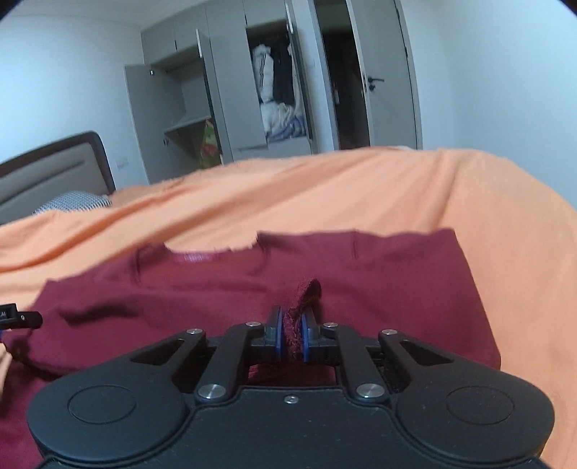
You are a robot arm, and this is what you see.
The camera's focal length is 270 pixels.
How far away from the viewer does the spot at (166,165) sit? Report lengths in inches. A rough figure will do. Roughly 105in.
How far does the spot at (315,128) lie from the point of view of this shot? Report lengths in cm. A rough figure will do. About 241cm.
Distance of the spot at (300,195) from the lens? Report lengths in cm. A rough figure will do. Depth: 45cm.
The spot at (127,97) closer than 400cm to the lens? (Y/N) Y
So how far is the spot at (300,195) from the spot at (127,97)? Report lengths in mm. It comes to 2702mm.
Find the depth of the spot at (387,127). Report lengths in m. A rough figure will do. Estimated at 1.98m.
